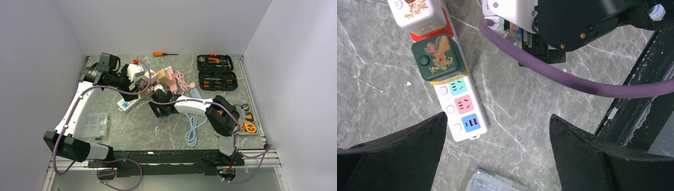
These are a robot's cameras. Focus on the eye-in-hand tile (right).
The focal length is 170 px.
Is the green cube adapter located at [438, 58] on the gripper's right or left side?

Left.

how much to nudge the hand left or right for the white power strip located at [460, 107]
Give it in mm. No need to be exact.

90 millimetres to the left.

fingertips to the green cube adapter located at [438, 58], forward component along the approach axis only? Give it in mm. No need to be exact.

~110 millimetres.

